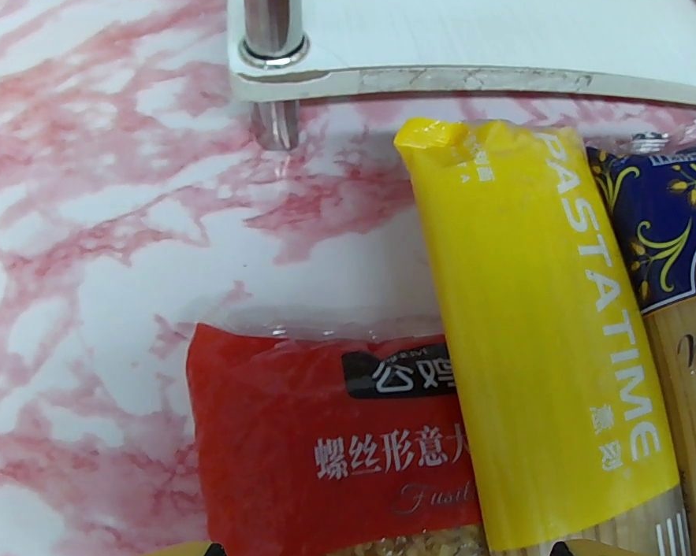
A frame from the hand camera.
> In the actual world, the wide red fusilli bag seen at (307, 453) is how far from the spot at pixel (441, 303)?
roughly 65 millimeters
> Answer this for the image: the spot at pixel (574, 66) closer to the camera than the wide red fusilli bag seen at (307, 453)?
nope
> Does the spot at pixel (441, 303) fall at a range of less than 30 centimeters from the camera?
yep
